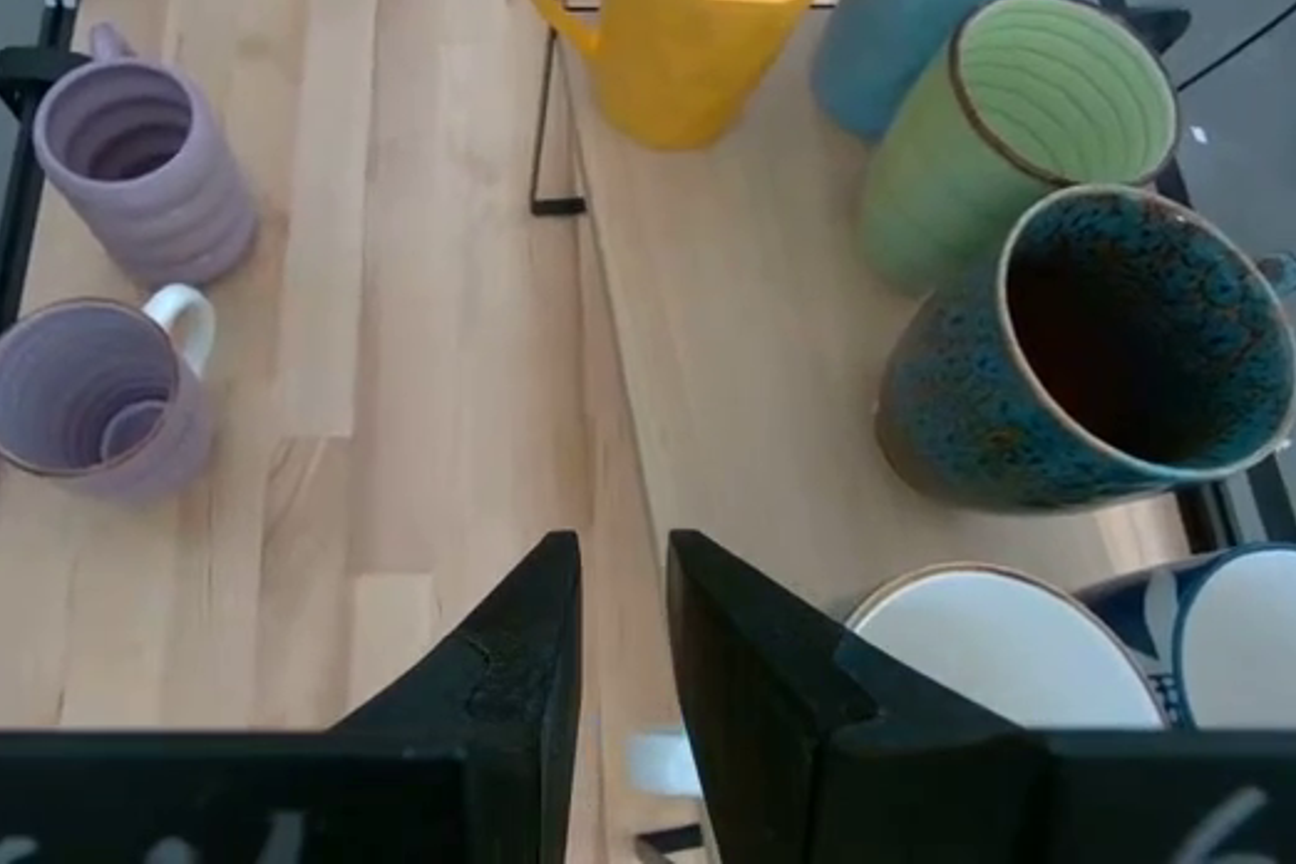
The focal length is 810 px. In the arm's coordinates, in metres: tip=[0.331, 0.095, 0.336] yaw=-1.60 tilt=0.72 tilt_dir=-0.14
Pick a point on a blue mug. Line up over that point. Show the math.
Blue mug: pixel (1232, 619)
Spot straight below the gripper: (510, 679)
Gap right in the picture ~ 0.192 m
Gap up in the picture ~ 0.006 m
Picture right, in the arm's axes = (cos(yaw), sin(yaw)) = (cos(-1.60), sin(-1.60)) = (-0.029, -1.000)
Picture up, in the arm's axes = (-sin(yaw), cos(yaw)) = (1.000, -0.029)
Move = gap right * picture right + gap up * picture up = 0.192 * (-0.029, -1.000) + 0.006 * (1.000, -0.029) = (0.000, -0.192) m
New position = tip + move = (0.331, 0.095) + (0.000, -0.192) = (0.331, -0.097) m
Length of the move = sqrt(0.000**2 + (-0.192)**2) = 0.192 m
Lined up to begin with (within 0.02 m)? 0.192 >= 0.02, so no
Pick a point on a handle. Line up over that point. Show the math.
Handle: pixel (177, 306)
Spot straight below the gripper: (510, 679)
Gap right in the picture ~ -0.171 m
Gap up in the picture ~ 0.168 m
Picture right, in the arm's axes = (cos(yaw), sin(yaw)) = (cos(-1.60), sin(-1.60)) = (-0.029, -1.000)
Picture up, in the arm's axes = (-sin(yaw), cos(yaw)) = (1.000, -0.029)
Move = gap right * picture right + gap up * picture up = -0.171 * (-0.029, -1.000) + 0.168 * (1.000, -0.029) = (0.173, 0.166) m
New position = tip + move = (0.331, 0.095) + (0.173, 0.166) = (0.504, 0.261) m
Length of the move = sqrt(0.173**2 + 0.166**2) = 0.240 m
Lined up to begin with (within 0.02 m)? 0.240 >= 0.02, so no
